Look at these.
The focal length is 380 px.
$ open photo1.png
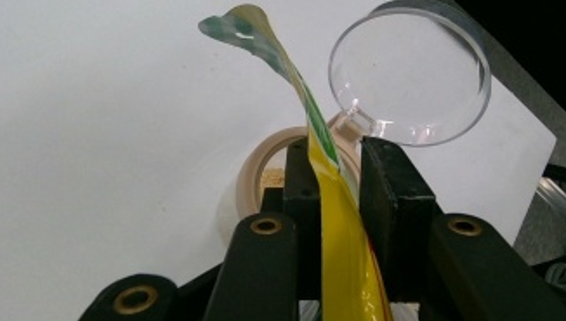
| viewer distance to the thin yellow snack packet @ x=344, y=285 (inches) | 3.0 |
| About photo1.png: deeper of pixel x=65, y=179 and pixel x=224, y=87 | pixel x=224, y=87 |
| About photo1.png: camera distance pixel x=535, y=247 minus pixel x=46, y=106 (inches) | 40.7 |
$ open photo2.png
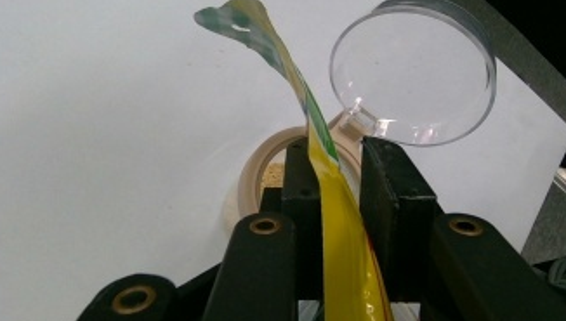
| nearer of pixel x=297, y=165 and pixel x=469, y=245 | pixel x=469, y=245 |
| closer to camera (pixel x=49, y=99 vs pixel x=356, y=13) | pixel x=49, y=99 |
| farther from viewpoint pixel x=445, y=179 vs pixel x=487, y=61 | pixel x=445, y=179 |
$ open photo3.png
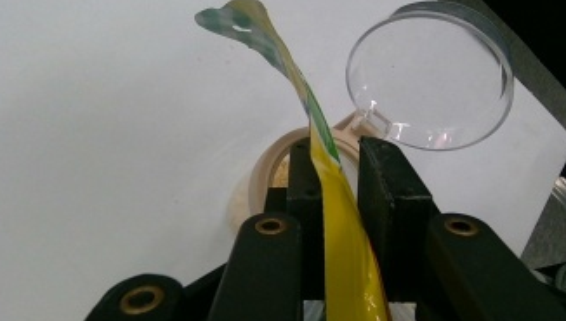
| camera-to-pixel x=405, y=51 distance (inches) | 7.3 |
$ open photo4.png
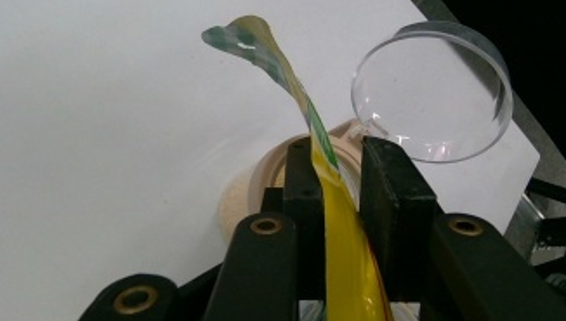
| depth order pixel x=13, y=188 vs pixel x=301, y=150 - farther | pixel x=13, y=188 |
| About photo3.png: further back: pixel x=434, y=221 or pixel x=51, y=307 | pixel x=51, y=307 |
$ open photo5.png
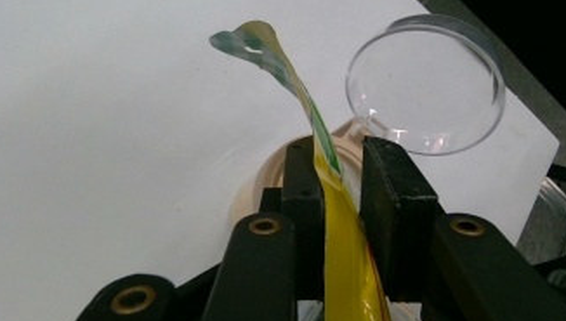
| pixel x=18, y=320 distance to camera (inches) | 9.2 |
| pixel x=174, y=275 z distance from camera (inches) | 10.5 |
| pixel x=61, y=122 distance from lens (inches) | 10.7 |
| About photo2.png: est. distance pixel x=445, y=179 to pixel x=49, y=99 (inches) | 13.0 |
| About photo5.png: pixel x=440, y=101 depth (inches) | 7.8 |
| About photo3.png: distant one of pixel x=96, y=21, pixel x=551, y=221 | pixel x=551, y=221 |
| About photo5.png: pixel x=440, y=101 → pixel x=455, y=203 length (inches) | 7.7 |
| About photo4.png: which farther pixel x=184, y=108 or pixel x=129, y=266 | pixel x=184, y=108 |
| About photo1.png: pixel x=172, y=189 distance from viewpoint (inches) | 11.0 |
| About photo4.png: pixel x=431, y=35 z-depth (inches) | 6.6 |
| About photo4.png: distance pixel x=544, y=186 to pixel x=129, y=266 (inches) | 57.2 |
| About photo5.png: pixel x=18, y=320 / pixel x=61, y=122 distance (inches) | 5.1 |
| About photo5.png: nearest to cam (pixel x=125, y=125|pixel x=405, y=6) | pixel x=125, y=125 |
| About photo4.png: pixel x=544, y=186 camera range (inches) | 50.3 |
